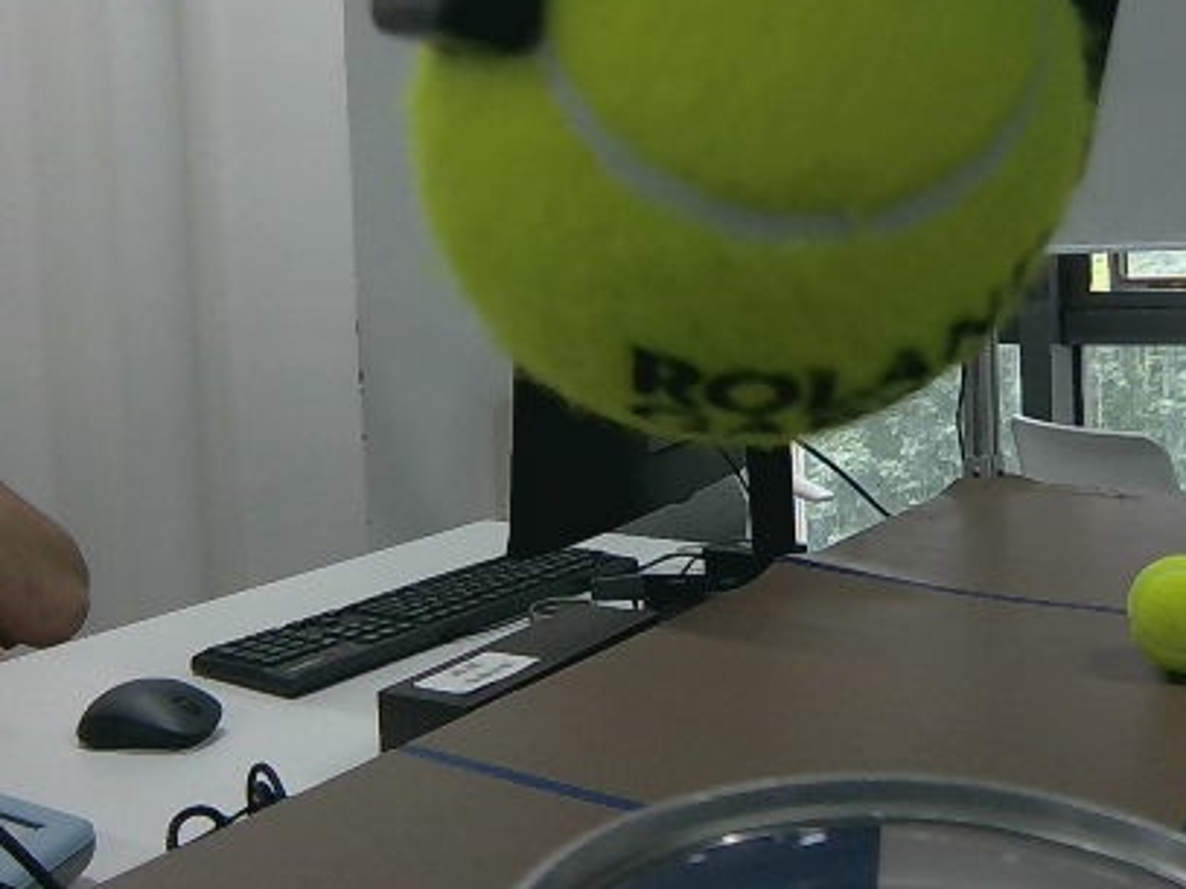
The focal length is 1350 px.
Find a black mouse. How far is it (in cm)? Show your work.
Location: (155, 712)
Edge pixels: (85, 714), (220, 714)
Span in the image = 220 - 85 = 135 px
Real span ≈ 9.7 cm
Distance from the camera = focal length × real span / span in the image = 1350 × 9.7 / 135 = 97.0 cm
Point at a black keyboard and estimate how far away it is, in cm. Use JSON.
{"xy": [298, 657], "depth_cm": 116.1}
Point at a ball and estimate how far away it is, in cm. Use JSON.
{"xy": [764, 188], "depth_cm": 11.1}
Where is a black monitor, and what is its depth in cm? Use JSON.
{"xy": [590, 479], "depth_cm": 106.8}
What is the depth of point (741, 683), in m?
0.81
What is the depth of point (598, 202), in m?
0.11
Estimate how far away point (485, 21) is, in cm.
11.0
